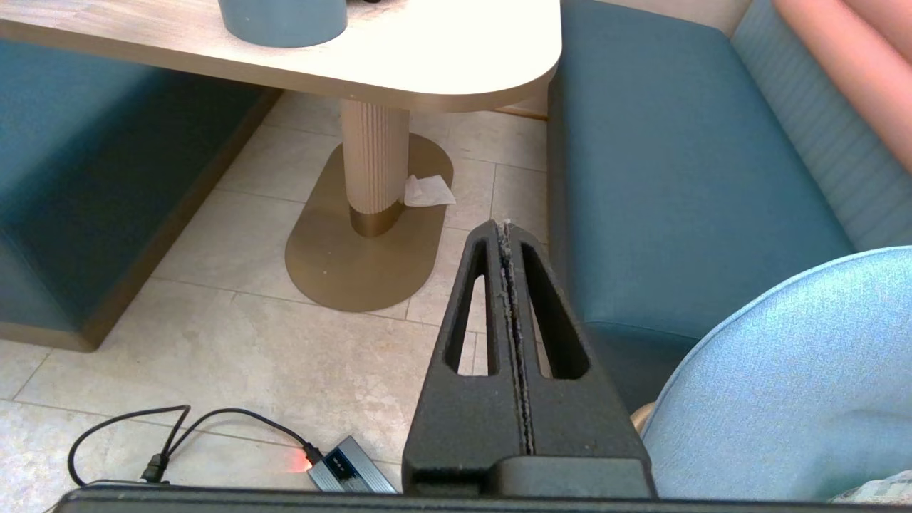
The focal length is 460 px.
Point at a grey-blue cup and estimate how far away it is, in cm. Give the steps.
Position in the image: (286, 23)
Edges: (224, 23), (346, 23)
Span in pixels = 346 - 224 = 122 px
Physical span ~ 11.2 cm
Distance = focal length * physical span / span in pixels = 460 * 11.2 / 122 = 42.2 cm
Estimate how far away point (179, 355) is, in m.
0.969
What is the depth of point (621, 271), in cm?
69.6
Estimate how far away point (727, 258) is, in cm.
73.1
